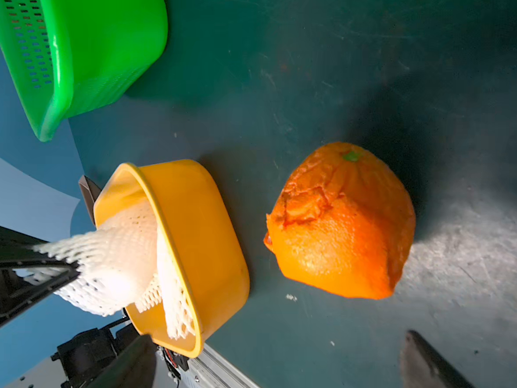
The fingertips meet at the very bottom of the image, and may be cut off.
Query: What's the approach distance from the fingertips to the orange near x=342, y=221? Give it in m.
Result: 0.033 m
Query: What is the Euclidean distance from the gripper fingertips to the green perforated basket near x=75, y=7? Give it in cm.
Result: 21.9 cm
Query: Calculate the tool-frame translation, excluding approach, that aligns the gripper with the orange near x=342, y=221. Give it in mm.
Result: Right by 26 mm; up by 26 mm
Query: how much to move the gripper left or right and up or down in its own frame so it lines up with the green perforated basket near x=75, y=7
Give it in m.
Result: Left by 0.126 m; up by 0.098 m
